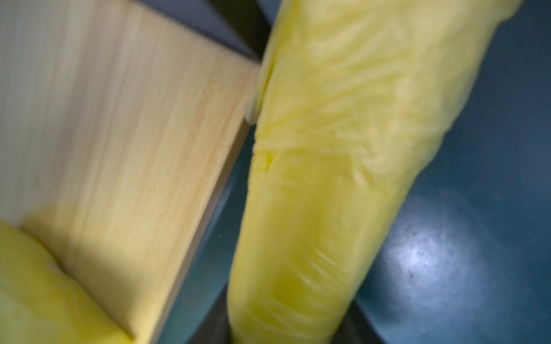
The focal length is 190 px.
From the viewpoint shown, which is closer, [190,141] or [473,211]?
[473,211]

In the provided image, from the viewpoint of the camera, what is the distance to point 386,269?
9.0 centimetres

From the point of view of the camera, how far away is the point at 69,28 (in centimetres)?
11.6

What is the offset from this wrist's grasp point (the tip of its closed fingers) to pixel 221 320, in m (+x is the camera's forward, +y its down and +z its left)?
(-0.034, -0.006, 0.019)

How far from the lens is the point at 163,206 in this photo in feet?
0.37

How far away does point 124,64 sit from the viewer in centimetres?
10.8

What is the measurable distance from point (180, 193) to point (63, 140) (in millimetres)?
94

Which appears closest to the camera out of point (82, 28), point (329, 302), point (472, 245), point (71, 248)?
point (329, 302)

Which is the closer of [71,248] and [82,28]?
[82,28]

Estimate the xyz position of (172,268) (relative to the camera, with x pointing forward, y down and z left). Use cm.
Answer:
(11.7, 5.6, 6.5)

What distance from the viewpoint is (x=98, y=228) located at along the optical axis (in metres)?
0.13

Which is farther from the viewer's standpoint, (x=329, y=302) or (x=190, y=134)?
(x=190, y=134)

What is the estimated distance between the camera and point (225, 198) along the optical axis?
0.11 metres

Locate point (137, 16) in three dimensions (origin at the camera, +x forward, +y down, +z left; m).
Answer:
(0.102, -0.076, 0.076)

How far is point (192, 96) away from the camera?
100mm

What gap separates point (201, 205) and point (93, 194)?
8.1 cm

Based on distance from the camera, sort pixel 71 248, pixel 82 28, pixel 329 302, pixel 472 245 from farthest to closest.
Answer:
pixel 71 248 > pixel 82 28 > pixel 472 245 > pixel 329 302

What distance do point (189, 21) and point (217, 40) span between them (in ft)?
0.05

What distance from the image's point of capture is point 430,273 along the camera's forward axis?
85 millimetres

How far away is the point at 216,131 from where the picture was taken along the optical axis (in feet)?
0.33

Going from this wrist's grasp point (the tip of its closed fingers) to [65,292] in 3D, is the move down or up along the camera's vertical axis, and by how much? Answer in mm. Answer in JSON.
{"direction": "down", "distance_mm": 19}

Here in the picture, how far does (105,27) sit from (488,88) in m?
0.19

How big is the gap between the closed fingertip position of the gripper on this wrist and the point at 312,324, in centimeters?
3.8

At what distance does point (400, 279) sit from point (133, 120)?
160 mm

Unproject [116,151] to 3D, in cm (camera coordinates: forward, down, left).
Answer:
(11.7, -1.0, 10.0)

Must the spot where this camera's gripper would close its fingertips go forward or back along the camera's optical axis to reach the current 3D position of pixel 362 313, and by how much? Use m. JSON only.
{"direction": "back", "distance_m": 0.033}

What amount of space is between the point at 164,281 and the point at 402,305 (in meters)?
0.13
